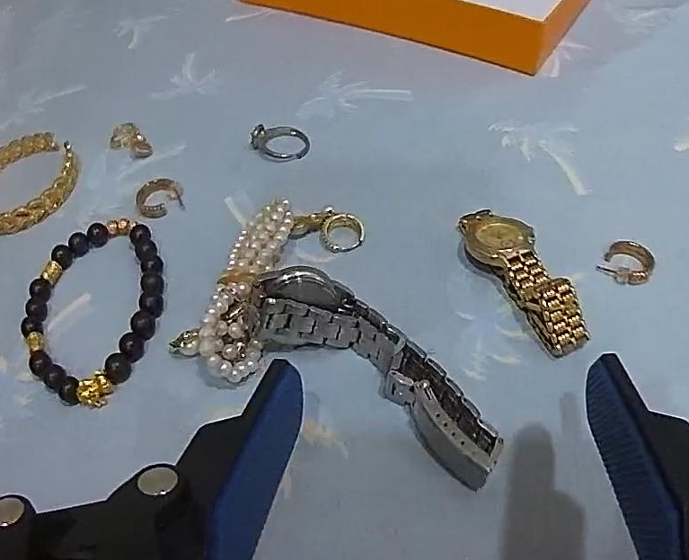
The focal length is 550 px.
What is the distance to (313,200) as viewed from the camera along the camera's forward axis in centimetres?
20.2

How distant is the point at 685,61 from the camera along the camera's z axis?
0.259 m

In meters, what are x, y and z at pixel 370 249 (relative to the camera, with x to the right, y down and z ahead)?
(0.009, -0.010, 0.185)

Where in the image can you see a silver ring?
(279,145)

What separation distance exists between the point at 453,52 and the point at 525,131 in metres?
0.076

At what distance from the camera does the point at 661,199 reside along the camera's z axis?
193 mm

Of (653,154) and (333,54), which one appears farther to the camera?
(333,54)

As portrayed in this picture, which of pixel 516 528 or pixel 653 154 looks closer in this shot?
pixel 516 528

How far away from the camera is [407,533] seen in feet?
0.409

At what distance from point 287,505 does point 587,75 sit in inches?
9.62

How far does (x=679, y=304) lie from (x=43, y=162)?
26.9 centimetres

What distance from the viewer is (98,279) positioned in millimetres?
183

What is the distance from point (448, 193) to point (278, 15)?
0.615 ft

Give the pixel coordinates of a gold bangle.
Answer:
[22, 185]

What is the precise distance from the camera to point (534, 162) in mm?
210

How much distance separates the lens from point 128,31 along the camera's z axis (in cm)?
31.5

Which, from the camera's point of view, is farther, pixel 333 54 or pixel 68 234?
pixel 333 54

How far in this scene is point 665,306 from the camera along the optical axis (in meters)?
0.160

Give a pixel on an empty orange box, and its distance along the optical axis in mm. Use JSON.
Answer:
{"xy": [408, 5], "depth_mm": 264}

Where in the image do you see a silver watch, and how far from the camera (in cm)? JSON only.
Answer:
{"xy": [372, 338], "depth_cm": 15.4}

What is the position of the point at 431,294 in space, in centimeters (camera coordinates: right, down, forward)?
(2.7, 0.5, 17.1)

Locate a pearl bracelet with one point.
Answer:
(246, 293)

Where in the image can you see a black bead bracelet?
(98,311)
